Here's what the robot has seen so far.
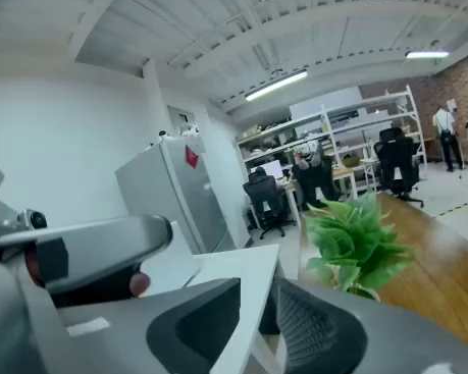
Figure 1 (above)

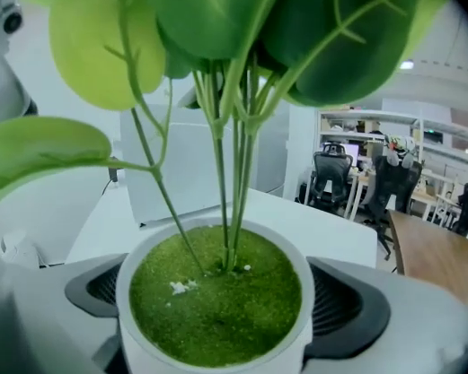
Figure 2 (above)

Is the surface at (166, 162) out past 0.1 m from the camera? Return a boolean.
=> True
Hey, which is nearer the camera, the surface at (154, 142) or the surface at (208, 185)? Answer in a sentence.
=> Checking the surface at (154, 142) against the surface at (208, 185), the one with less depth is the surface at (154, 142).
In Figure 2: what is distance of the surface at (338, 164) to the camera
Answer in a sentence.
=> The z-distance from the camera to the surface at (338, 164) is 1.465 m.
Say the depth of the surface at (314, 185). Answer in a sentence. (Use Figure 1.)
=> Seen from the camera, the surface at (314, 185) lies at a depth of 1.725 m.
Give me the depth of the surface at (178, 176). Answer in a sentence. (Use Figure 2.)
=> The surface at (178, 176) has a depth from the camera of 0.265 m.
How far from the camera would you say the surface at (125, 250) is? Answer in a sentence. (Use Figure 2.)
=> The z-distance from the camera to the surface at (125, 250) is 0.177 m.
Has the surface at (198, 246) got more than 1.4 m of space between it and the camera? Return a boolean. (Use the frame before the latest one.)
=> False
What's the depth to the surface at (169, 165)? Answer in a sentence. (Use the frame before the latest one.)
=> The estimated depth of the surface at (169, 165) from the camera is 0.942 m.
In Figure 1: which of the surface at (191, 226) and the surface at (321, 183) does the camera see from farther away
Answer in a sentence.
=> Measured from the camera, the farther of the surface at (191, 226) and the surface at (321, 183) is the surface at (321, 183).
